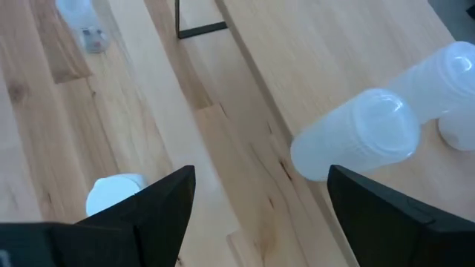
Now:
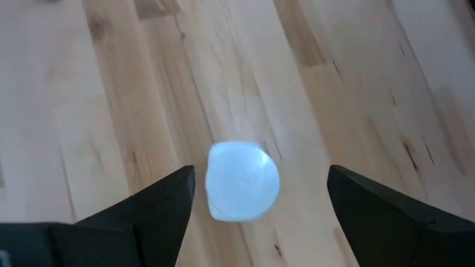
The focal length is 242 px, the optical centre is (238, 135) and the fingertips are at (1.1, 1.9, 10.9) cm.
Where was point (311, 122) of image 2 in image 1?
[203, 152]
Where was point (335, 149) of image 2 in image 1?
[225, 171]
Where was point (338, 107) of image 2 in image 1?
[225, 137]
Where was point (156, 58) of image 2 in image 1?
[69, 113]
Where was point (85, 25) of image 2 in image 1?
[5, 91]
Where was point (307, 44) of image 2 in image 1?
[198, 92]
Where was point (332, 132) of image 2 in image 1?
[221, 158]
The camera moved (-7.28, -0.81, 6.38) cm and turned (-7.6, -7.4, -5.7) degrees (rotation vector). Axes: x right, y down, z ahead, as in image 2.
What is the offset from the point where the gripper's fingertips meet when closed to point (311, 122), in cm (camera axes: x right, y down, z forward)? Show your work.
Same point in image 1: (203, 152)
Lens distortion: small
Without the rotation = (203, 152) rotated by (7.6, 7.4, 5.7) degrees = (235, 118)
Parallax in x = 235 - 311 = -76 px
Pixels from centre = 235 - 238 = -3 px
Depth = (focal length * move right - pixels from centre * move ahead) / parallax = (242 * (-7.28) - (-3) * 6.38) / (-76) = (-1761.76 - (-19.14)) / (-76) = -1742.62 / (-76) = 22.9 cm
Right of the camera = (x - centre x) * depth / focal length = (311 - 238) * 22.9 / 242 = 6.9 cm
Down from the camera = (y - centre y) * depth / focal length = (122 - 135) * 22.9 / 242 = -1.2 cm
Offset = (right, down, depth) - fingertips = (6.9, -1.2, 22.9) - (1.1, 1.9, 10.9) = (5.8, -3.1, 12.0) cm
Between the fingers? no
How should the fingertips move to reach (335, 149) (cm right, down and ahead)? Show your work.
Same point in image 1: (225, 171)
Lens distortion: small
Without the rotation = (225, 171) rotated by (7.6, 7.4, 5.7) degrees = (254, 139)
Parallax in x = 254 - 335 = -81 px
Pixels from centre = 254 - 238 = 16 px
Depth = (focal length * move right - pixels from centre * move ahead) / parallax = (242 * (-7.28) - 16 * 6.38) / (-81) = (-1761.76 - 102.08) / (-81) = -1863.84 / (-81) = 23.0 cm
Right of the camera = (x - centre x) * depth / focal length = (335 - 238) * 23.0 / 242 = 9.2 cm
Down from the camera = (y - centre y) * depth / focal length = (149 - 135) * 23.0 / 242 = 1.3 cm
Offset = (right, down, depth) - fingertips = (9.2, 1.3, 23.0) - (1.1, 1.9, 10.9) = (8.1, -0.6, 12.1) cm
Between the fingers? no
